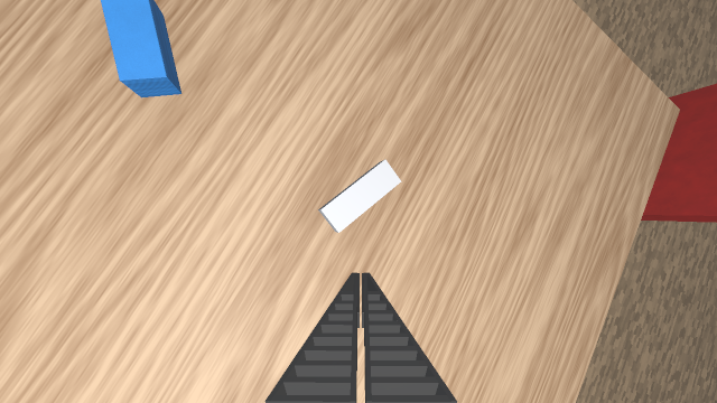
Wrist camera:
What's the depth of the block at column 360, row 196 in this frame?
21.3 cm
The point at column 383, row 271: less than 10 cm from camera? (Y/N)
N
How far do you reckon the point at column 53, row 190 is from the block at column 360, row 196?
20.5 cm
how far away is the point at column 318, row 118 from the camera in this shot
22.3 cm
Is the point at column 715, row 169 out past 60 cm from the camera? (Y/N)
Y
